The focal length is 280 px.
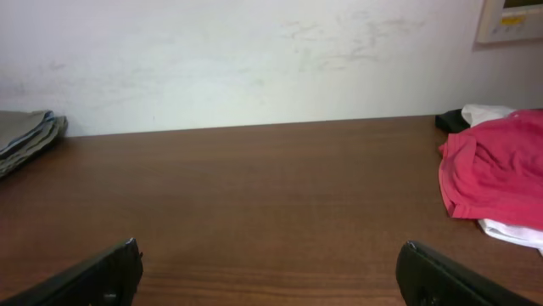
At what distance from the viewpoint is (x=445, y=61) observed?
0.56 metres

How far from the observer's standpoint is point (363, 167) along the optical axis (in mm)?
450

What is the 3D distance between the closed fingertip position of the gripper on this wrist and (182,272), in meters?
0.26

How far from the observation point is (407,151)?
0.48 m

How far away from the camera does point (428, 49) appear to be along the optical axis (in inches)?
21.57

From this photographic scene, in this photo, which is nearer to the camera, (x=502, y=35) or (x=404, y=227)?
(x=404, y=227)

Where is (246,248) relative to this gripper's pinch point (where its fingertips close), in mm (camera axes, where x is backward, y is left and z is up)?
(-233, 27, -80)

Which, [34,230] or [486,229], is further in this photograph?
[34,230]

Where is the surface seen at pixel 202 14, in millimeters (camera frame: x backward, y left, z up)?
(-553, 135, 278)

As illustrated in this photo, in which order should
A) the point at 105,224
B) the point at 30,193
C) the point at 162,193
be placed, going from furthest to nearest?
1. the point at 30,193
2. the point at 162,193
3. the point at 105,224

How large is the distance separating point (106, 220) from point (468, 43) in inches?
28.29

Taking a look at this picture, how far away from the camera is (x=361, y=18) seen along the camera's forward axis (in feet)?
1.74

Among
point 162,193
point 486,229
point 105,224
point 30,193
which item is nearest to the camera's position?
point 486,229

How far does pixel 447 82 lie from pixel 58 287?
0.69 m

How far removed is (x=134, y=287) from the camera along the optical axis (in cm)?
9.2

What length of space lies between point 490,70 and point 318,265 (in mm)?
558

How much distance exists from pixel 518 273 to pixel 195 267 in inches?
12.93

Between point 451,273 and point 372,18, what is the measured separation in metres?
0.56

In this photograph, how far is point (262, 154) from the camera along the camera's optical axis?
52.7cm

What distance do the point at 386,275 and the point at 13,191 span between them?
0.63 meters

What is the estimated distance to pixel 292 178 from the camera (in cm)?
44.5

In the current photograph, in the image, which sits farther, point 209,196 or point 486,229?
point 209,196

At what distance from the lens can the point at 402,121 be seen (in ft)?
1.95

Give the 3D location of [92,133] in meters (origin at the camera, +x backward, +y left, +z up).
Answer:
(-0.717, 0.465, 0.047)

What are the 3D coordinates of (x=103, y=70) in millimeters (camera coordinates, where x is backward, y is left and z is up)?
(-629, 380, 188)

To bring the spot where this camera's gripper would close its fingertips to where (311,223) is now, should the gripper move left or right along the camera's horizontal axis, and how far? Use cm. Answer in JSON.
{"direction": "right", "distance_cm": 5.5}

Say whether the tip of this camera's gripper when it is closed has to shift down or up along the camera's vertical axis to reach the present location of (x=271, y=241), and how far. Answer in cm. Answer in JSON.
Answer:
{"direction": "down", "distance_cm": 7.4}
